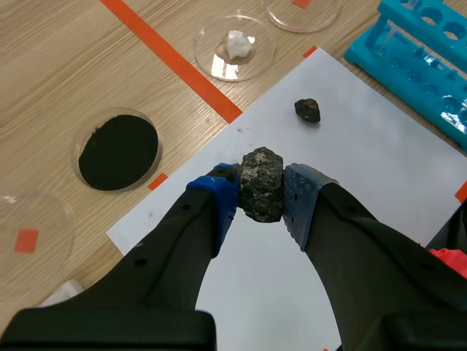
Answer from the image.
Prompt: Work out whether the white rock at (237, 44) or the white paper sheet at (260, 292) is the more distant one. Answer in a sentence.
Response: Between the white rock at (237, 44) and the white paper sheet at (260, 292), the greater distance from the camera belongs to the white rock.

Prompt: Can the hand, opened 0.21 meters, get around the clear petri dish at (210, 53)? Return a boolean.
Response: True

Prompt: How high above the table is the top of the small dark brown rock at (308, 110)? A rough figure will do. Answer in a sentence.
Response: Measured up from the table, the highest point of the small dark brown rock at (308, 110) is at 0.02 meters.

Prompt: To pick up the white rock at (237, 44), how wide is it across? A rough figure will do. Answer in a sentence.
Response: The width of the white rock at (237, 44) is 0.03 meters.

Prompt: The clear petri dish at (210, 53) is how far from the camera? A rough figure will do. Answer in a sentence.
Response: Looking through the camera, the clear petri dish at (210, 53) is about 0.32 meters away.

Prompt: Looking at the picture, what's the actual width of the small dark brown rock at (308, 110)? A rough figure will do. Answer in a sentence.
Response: The width across the small dark brown rock at (308, 110) works out to 0.02 meters.

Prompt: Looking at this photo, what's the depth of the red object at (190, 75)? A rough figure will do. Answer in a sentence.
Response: The camera's distance to the red object at (190, 75) comes out to 0.32 meters.

